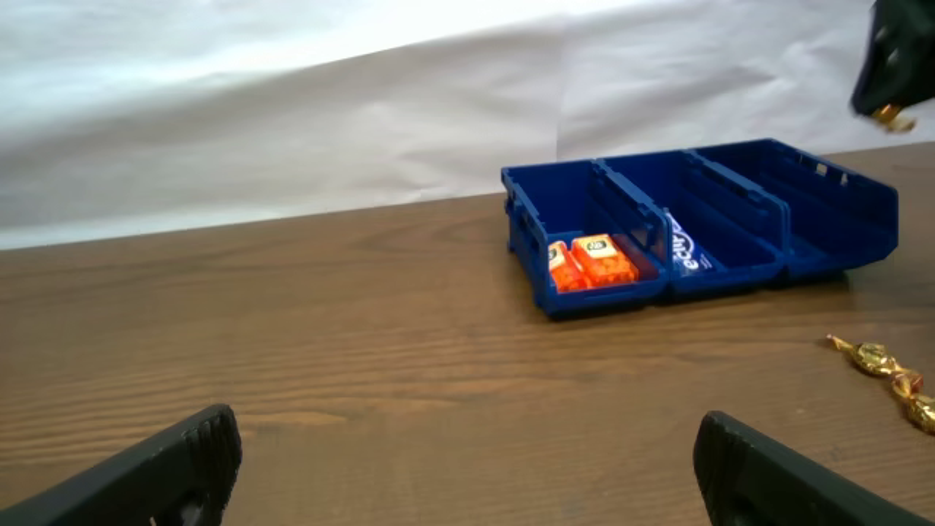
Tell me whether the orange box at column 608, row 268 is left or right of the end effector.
right
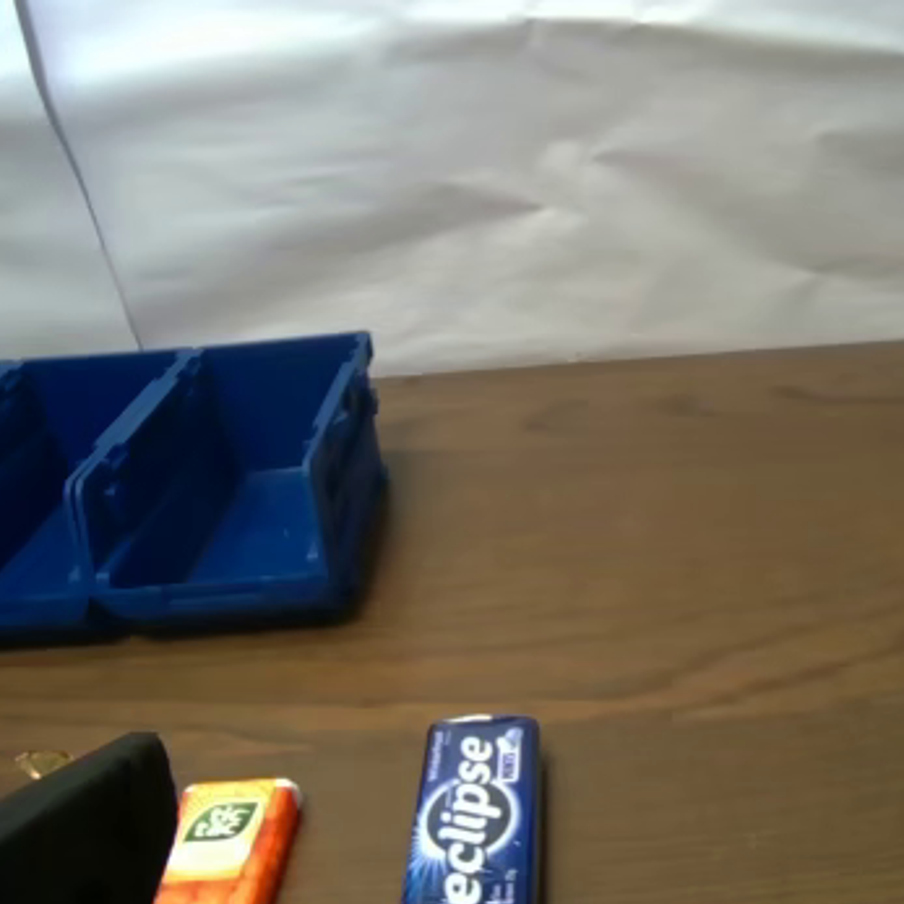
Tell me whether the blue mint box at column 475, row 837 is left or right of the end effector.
left
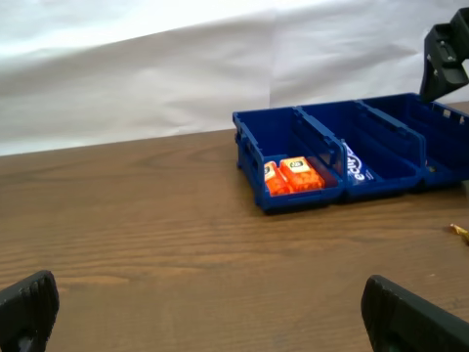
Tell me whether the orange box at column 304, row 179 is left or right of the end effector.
right
